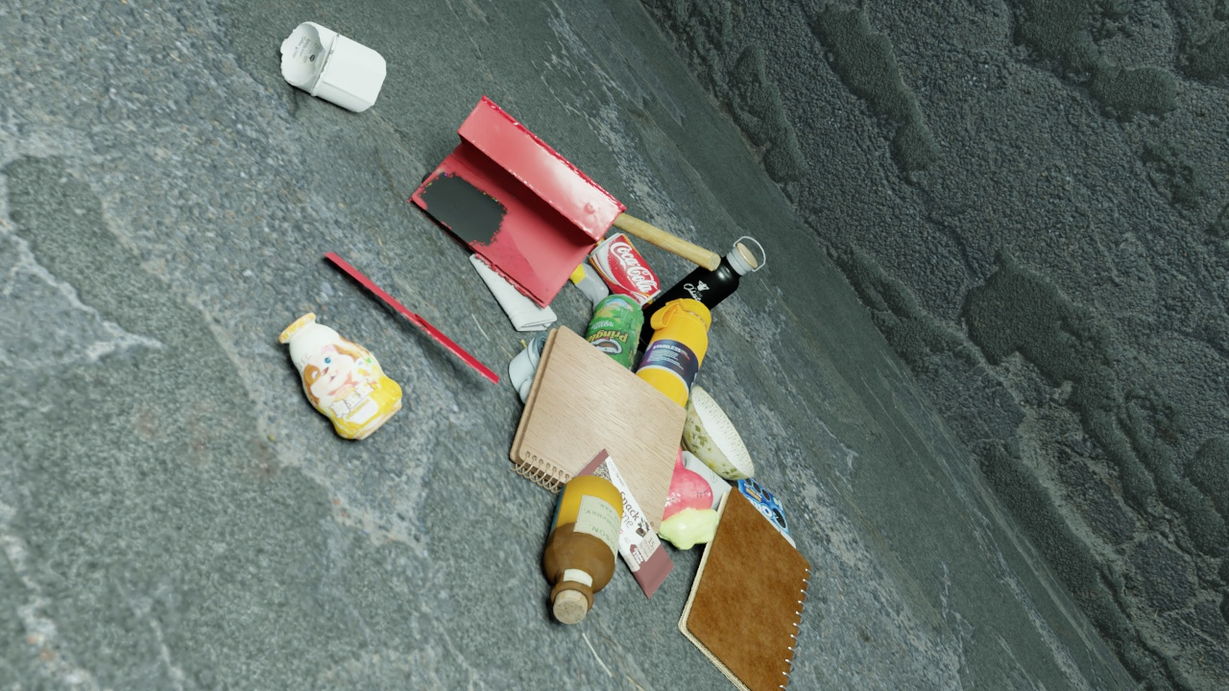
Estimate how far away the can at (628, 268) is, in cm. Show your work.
Edges: (601, 241), (648, 302)
True size across the view ~ 11.2 cm
Size in pixels = sqrt((648 - 601)**2 + (302 - 241)**2) = 77 px
Focal length ~ 880 px
Depth = focal length * true size / size in pixels = 880 * 11.2 / 77 = 128.0 cm
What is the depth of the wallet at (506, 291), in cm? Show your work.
Edges: (470, 259), (556, 321)
True size across the view ~ 13.2 cm
Size in pixels = sqrt((556 - 470)**2 + (321 - 259)**2) = 106 px
Depth = focal length * true size / size in pixels = 880 * 13.2 / 106 = 109.6 cm
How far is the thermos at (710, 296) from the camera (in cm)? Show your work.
Edges: (639, 339), (762, 248)
True size across the view ~ 22.2 cm
Size in pixels = sqrt((762 - 639)**2 + (339 - 248)**2) = 153 px
Depth = focal length * true size / size in pixels = 880 * 22.2 / 153 = 127.7 cm
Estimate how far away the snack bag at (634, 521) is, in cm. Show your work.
Edges: (589, 462), (660, 583)
True size across the view ~ 15.0 cm
Size in pixels = sqrt((660 - 589)**2 + (583 - 462)**2) = 140 px
Depth = focal length * true size / size in pixels = 880 * 15.0 / 140 = 94.3 cm
